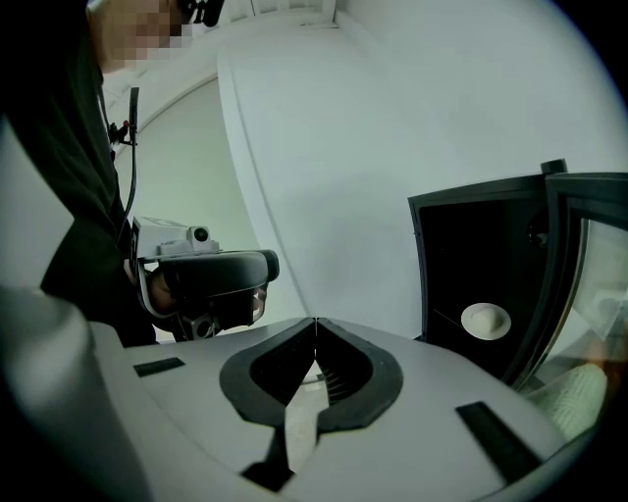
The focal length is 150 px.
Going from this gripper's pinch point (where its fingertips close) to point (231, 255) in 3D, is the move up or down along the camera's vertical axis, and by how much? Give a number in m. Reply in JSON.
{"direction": "up", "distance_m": 0.048}

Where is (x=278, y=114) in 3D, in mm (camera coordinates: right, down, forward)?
(-196, -706, 608)

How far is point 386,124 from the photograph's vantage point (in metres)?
0.606

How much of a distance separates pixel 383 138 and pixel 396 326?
3.605 ft

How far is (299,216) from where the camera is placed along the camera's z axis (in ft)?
2.296

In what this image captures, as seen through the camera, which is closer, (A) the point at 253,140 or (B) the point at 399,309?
(A) the point at 253,140

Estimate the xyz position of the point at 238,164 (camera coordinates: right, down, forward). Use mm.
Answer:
(-396, -437, 657)

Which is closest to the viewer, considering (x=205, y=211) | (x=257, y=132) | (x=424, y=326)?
(x=424, y=326)

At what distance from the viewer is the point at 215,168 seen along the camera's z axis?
2.349 feet

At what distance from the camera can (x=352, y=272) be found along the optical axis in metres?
0.747

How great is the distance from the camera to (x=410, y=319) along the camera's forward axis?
2.648 feet

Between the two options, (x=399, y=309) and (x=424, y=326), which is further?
(x=399, y=309)

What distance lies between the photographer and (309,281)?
0.757 m

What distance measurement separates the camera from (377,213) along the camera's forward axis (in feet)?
2.278

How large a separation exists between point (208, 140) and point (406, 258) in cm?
138.3

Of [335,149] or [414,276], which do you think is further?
[414,276]

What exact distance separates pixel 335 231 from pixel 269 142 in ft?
1.850

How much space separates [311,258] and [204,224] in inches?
26.60

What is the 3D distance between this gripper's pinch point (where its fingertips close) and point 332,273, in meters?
0.652

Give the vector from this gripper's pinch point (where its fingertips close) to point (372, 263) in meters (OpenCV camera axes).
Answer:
(0.301, 0.023, 0.633)

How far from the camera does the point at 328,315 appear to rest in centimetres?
79.2

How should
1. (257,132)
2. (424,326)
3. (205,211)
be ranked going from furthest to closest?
1. (205,211)
2. (257,132)
3. (424,326)

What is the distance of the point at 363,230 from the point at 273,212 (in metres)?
0.452

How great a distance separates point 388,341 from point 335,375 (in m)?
0.042

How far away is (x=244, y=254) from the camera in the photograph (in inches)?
3.70

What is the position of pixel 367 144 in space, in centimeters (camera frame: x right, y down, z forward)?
(26.0, -52.2, 63.3)

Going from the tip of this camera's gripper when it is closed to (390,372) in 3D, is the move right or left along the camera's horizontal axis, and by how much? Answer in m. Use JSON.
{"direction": "right", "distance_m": 0.037}
